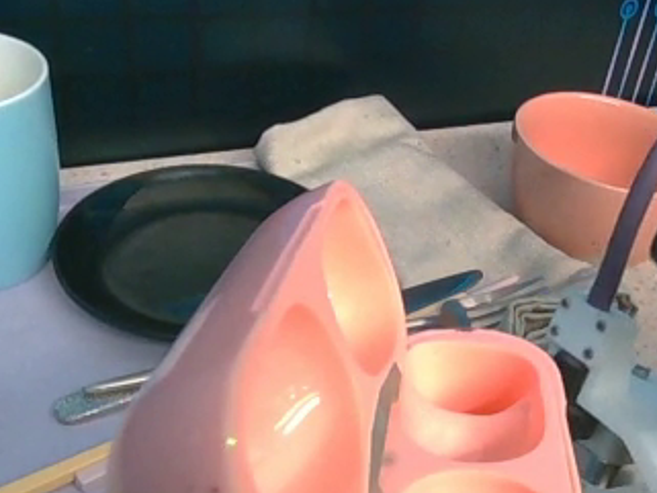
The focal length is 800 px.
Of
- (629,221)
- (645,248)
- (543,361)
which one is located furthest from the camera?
(645,248)

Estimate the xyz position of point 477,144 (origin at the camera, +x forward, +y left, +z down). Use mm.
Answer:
(589, -111, -76)

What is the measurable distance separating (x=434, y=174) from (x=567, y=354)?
268 mm

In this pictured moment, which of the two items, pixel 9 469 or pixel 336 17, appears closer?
pixel 9 469

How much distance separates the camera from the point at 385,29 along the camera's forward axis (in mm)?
548

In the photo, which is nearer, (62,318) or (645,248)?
(62,318)

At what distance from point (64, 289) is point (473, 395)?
35.7 centimetres

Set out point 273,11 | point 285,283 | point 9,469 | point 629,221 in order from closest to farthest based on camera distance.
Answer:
point 285,283 → point 629,221 → point 9,469 → point 273,11

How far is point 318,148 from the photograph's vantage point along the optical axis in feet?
1.659

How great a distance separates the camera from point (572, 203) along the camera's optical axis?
423 mm

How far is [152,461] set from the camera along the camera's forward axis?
0.182 ft

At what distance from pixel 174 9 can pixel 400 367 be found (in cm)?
43.8

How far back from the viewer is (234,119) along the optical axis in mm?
547

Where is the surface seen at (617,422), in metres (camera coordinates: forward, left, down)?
(0.215, -0.081, 0.050)

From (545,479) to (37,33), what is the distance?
46.0 cm

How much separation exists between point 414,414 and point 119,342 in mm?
326

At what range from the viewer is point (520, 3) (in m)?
0.573

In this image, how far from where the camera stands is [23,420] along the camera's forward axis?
13.91 inches

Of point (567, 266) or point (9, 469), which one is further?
point (567, 266)

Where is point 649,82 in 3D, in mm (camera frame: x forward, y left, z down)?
(668, -278, -143)

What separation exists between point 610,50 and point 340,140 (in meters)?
0.268

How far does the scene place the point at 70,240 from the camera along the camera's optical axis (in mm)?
423

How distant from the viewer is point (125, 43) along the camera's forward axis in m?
0.492
